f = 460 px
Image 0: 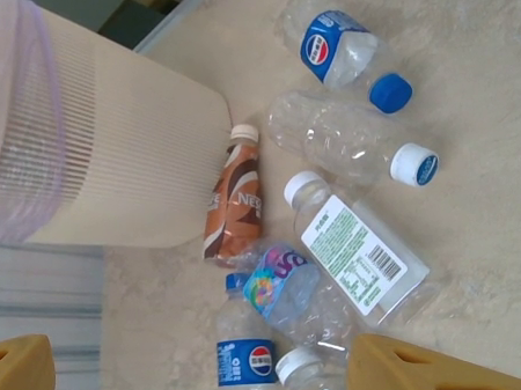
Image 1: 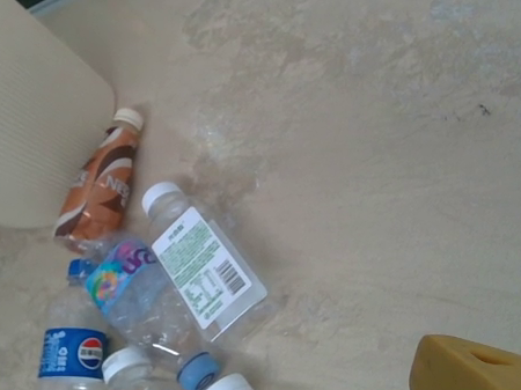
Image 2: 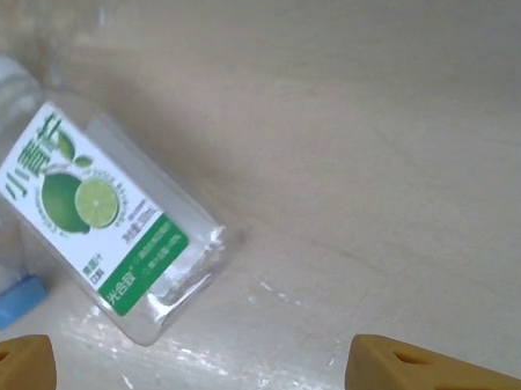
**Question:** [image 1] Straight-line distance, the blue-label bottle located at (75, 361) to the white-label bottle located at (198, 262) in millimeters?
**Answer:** 143

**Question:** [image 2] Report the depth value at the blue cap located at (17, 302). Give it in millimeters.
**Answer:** 242

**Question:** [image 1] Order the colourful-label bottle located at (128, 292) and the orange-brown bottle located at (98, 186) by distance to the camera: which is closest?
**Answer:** colourful-label bottle

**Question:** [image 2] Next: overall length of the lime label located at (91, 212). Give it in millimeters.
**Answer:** 93

